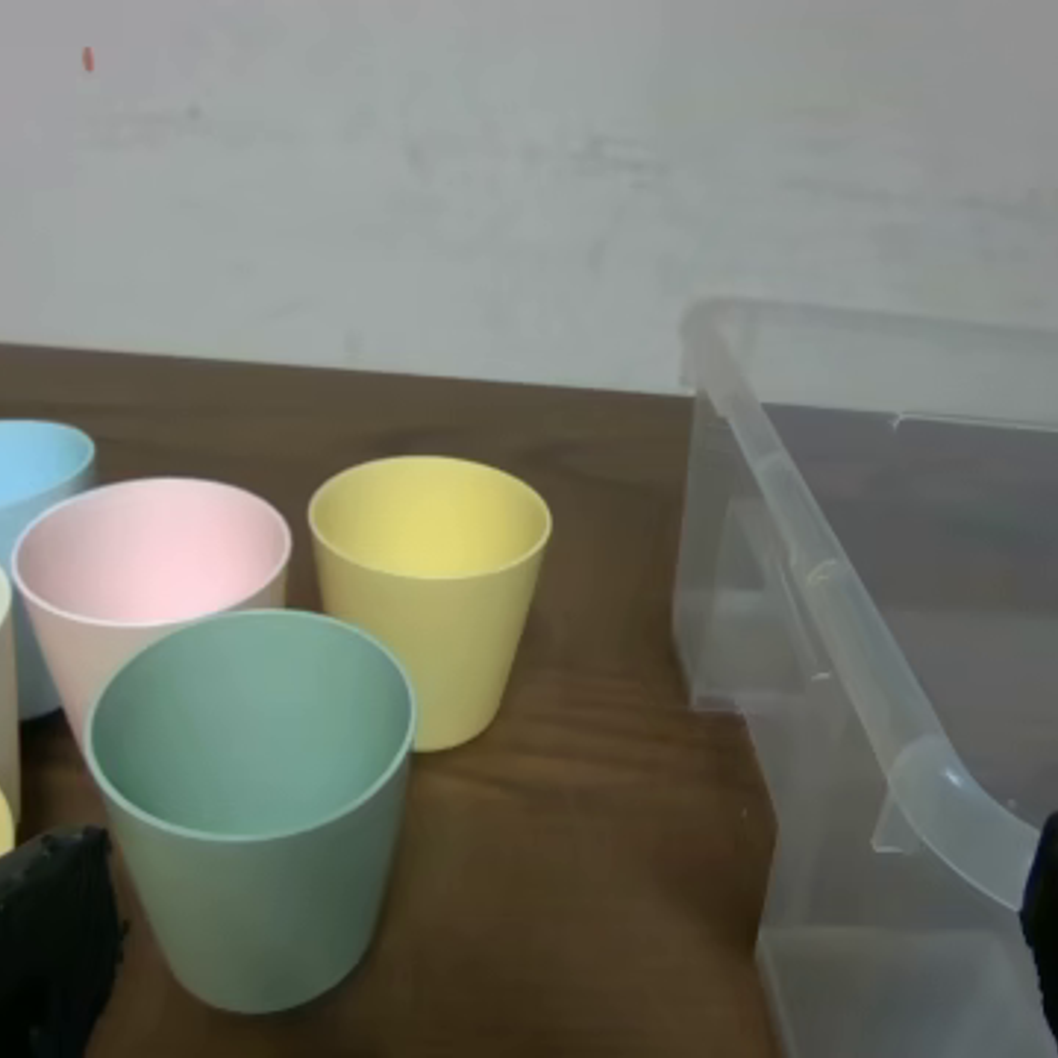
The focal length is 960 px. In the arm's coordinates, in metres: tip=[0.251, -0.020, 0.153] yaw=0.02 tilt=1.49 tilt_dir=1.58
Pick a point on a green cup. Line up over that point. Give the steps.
Green cup: at (248, 739)
Where the gripper would land: below the picture
Error right in the picture ≈ -0.069 m
Error up in the picture ≈ 0.136 m
Picture right, in the arm's axes = (cos(yaw), sin(yaw)) = (cos(0.02), sin(0.02)) = (1.000, 0.020)
Picture up, in the arm's axes = (-sin(yaw), cos(yaw)) = (-0.020, 1.000)
Move = error right × picture right + error up × picture up = -0.069 × (1.000, 0.020) + 0.136 × (-0.020, 1.000) = (-0.072, 0.135) m
Goal = tip + move = (0.251, -0.020) + (-0.072, 0.135) = (0.179, 0.115) m
Length of the move = √((-0.072)² + 0.135²) = 0.153 m
Lined up to begin with (within 0.02 m)? 0.153 ≥ 0.02, so no
